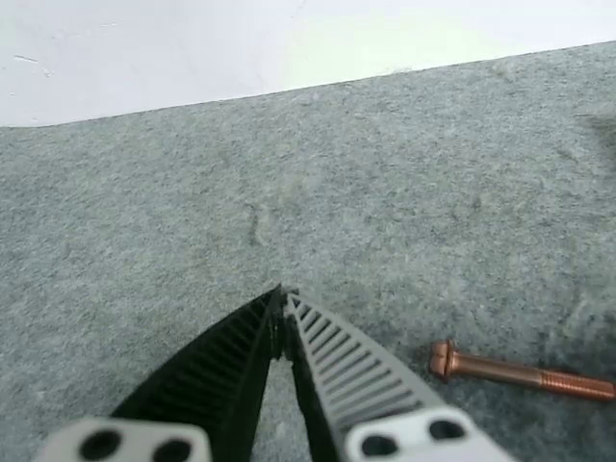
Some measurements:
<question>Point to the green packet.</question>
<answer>no green packet in this image</answer>
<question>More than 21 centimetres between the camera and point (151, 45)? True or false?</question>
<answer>true</answer>
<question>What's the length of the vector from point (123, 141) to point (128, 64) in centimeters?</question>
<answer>6.6 centimetres</answer>
